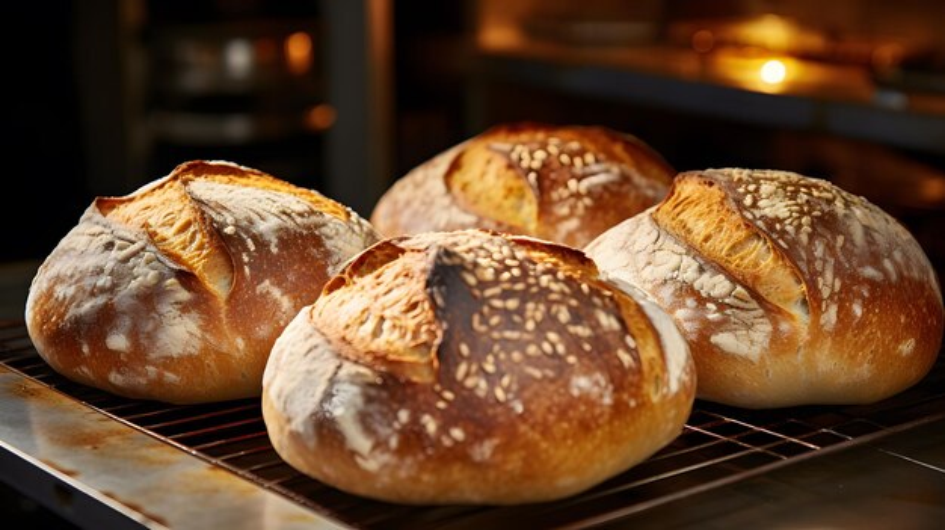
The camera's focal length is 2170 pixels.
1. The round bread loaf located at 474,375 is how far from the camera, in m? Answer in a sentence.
It's roughly 0.94 m from the lens.
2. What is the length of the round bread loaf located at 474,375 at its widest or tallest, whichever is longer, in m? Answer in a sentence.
I'd say 0.19 m.
